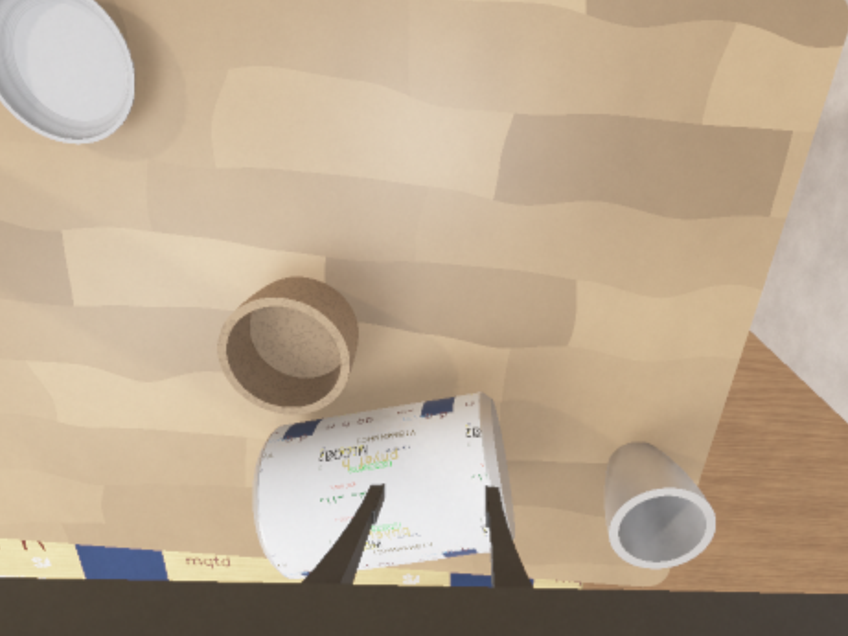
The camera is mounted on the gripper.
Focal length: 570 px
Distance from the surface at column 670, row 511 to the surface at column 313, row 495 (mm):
183 mm
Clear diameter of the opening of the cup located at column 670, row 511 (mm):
42 mm
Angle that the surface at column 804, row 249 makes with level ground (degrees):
90°
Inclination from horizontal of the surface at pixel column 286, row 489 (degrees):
45°
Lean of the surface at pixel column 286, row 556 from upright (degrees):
87°
